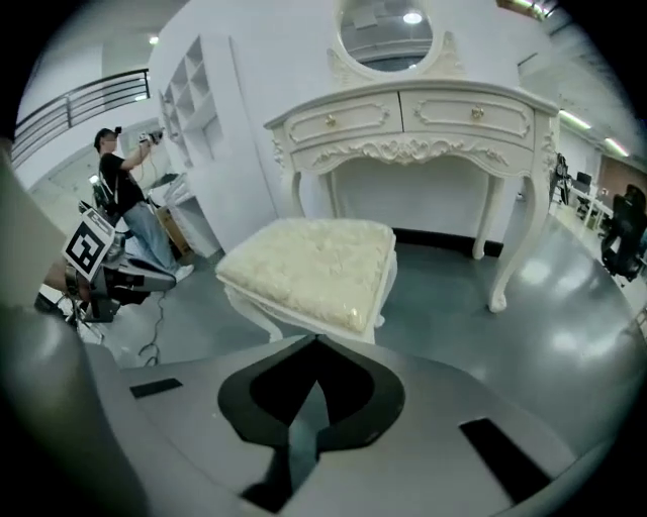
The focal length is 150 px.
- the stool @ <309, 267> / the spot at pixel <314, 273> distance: 1.8 centimetres
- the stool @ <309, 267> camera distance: 24.3 centimetres
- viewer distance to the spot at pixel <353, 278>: 20.9 centimetres
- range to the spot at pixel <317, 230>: 31.7 centimetres
